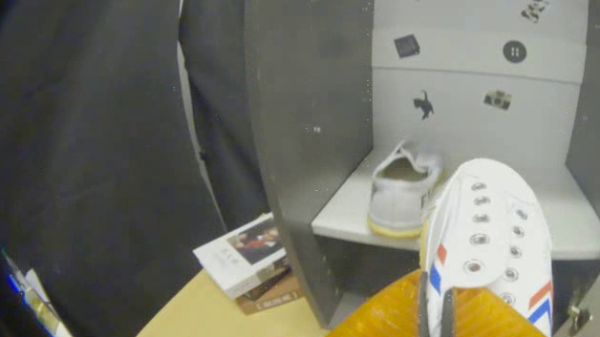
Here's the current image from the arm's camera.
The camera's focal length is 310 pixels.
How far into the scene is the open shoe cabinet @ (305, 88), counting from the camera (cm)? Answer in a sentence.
Its depth is about 32.3 centimetres.
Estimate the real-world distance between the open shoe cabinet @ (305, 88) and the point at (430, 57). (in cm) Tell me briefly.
Roughly 24.0 centimetres.
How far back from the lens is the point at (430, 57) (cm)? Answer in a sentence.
I'd say 42.7 centimetres.
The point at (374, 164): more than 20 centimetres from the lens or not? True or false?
true
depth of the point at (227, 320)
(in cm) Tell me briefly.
Roughly 58.3 centimetres.
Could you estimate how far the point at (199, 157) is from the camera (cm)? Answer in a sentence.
I'd estimate 102.6 centimetres.
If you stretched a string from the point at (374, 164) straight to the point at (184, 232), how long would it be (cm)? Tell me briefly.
Just about 77.6 centimetres.
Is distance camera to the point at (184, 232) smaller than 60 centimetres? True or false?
false
